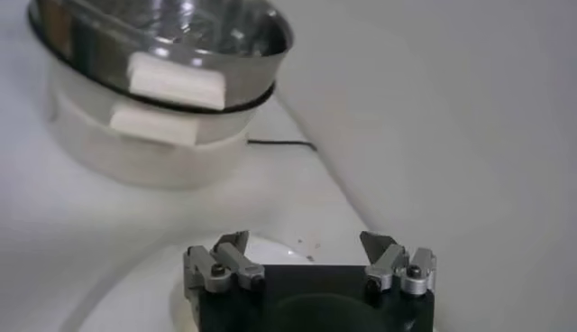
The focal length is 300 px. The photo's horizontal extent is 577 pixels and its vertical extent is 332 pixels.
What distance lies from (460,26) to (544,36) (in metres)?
0.104

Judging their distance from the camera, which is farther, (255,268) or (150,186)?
(150,186)

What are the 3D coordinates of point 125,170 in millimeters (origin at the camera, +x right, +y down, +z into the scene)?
(-211, 5, 373)

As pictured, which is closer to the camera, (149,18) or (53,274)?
(53,274)

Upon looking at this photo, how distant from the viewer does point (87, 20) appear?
260 mm

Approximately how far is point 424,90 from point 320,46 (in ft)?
0.929

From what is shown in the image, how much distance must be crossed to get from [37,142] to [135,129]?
177 millimetres

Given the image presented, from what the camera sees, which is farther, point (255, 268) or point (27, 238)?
point (27, 238)

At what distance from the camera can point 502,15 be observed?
0.363 meters

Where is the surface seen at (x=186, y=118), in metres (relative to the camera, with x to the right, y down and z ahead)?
(-0.113, -0.052, 0.314)

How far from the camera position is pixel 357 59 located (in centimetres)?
56.9

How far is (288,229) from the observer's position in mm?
442

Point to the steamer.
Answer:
(163, 37)

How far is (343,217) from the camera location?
0.503 meters

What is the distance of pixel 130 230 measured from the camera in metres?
0.348

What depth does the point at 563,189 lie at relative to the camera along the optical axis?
12.80 inches

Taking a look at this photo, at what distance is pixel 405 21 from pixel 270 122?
0.293 metres

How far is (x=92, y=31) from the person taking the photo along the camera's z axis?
0.872 ft
